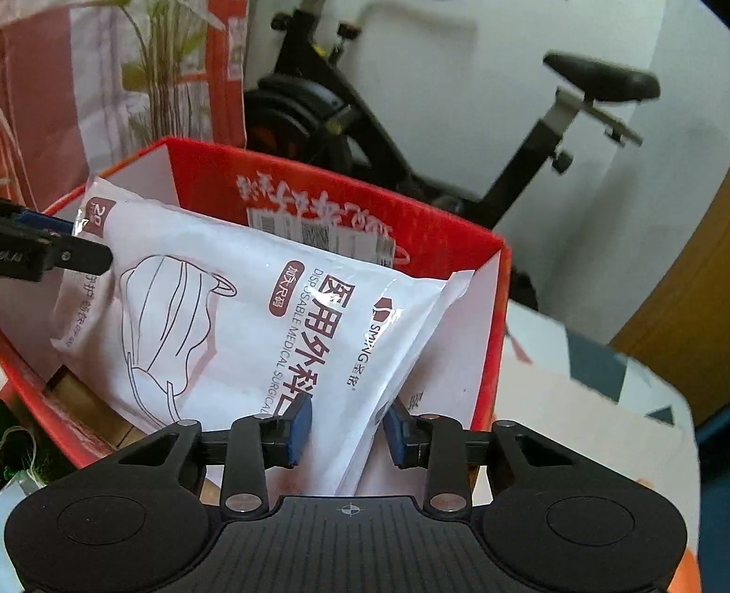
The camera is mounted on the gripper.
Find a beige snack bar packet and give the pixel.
I can't tell, because I don't see any beige snack bar packet.
Please compare the point at (574, 345) and the point at (277, 351) and say which is nearer to the camera. Use a full sentence.
Of the point at (277, 351) and the point at (574, 345), the one nearer the lens is the point at (277, 351).
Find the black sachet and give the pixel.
No black sachet in view, so I can't say.
What's the camera's distance to the point at (239, 349)? Tell me briefly.
The point at (239, 349) sits 151 millimetres from the camera.
